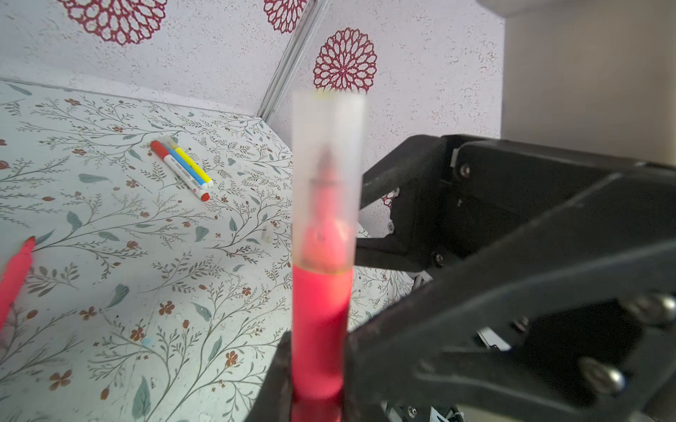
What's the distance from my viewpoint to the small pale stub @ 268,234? 465 millimeters
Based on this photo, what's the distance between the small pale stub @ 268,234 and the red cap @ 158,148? 247 millimeters
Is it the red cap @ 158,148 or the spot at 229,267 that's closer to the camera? the spot at 229,267
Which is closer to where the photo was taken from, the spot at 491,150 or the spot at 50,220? the spot at 491,150
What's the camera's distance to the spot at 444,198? 121 millimeters
